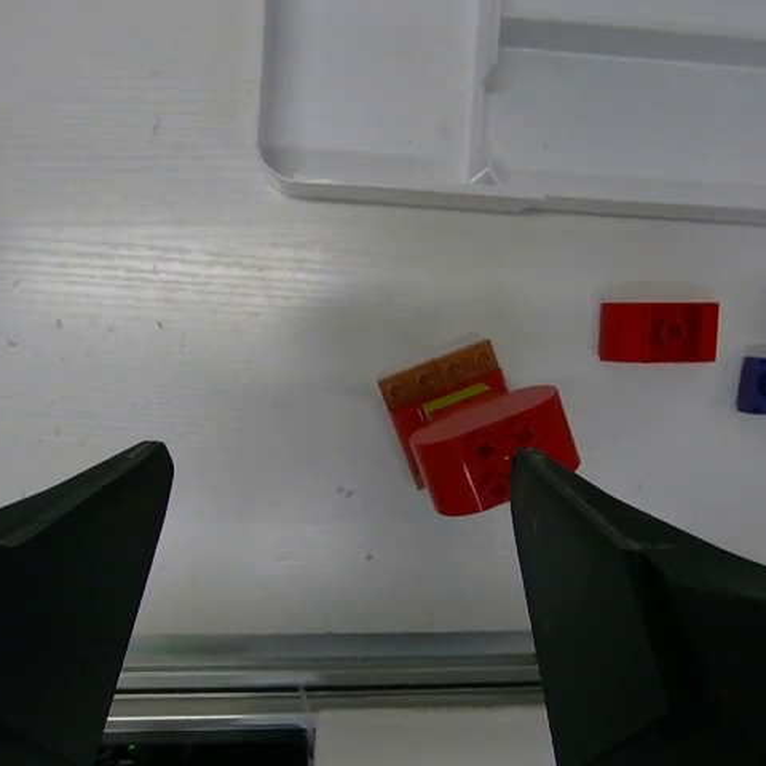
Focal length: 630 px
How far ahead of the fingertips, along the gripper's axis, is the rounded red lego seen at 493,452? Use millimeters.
49mm
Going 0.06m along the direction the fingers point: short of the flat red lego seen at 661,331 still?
yes
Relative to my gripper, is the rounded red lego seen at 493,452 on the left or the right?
right
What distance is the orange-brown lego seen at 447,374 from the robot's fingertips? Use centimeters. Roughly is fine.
19cm
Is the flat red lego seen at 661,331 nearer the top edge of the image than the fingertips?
yes
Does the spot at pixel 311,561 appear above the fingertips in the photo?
no
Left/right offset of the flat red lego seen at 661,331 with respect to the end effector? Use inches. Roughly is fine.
right: 6in
